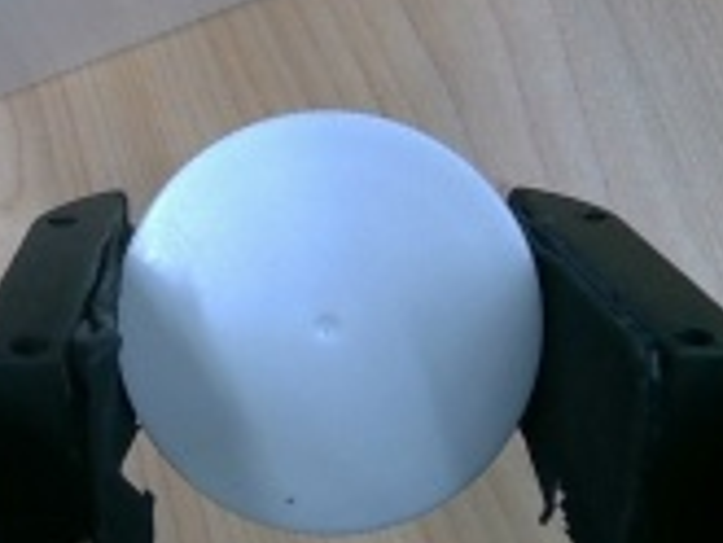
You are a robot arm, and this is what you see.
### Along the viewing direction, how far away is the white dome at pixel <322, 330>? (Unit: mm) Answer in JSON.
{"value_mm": 81}

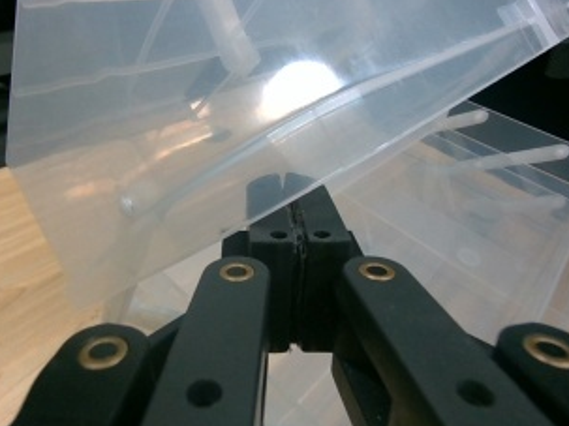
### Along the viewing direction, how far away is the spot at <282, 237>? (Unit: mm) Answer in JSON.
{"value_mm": 90}

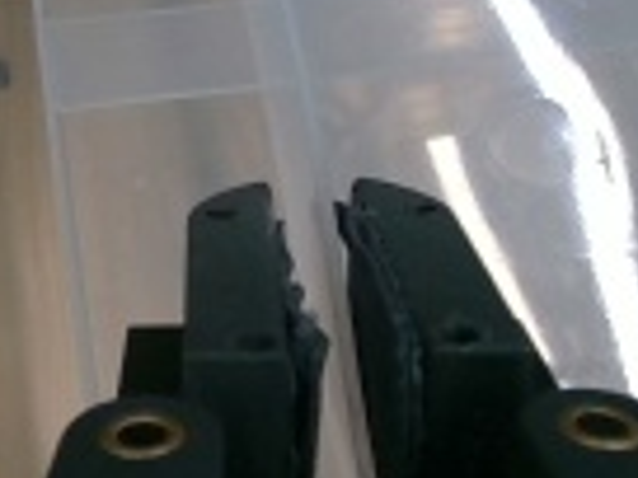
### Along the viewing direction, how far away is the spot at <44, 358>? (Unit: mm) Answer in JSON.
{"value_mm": 281}

